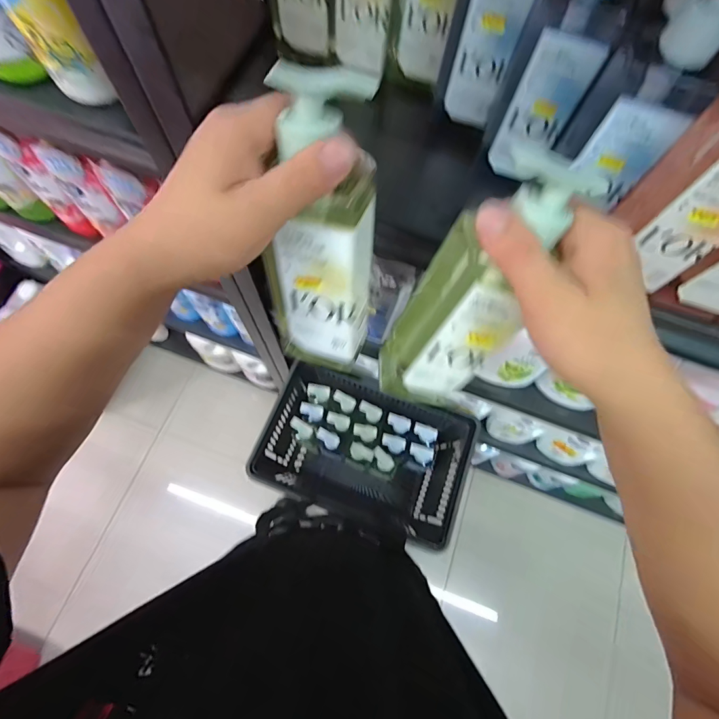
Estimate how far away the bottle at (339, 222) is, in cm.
27.0
